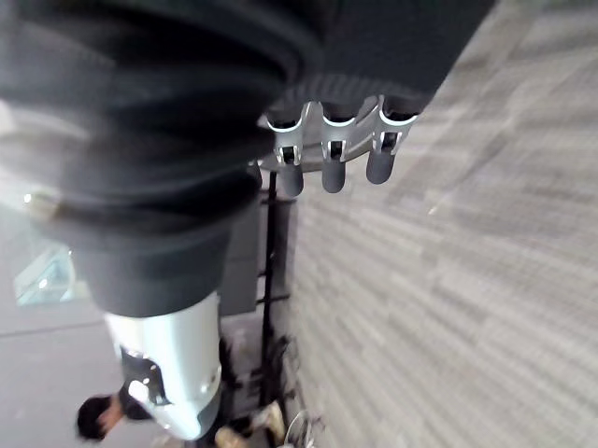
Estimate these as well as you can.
From where the picture was taken, point column 155, row 381 is about 123 millimeters away.
Point column 72, row 169 appears at a camera distance of 57 millimeters.
The estimated depth of point column 47, row 180 from the camera is 61 millimeters.
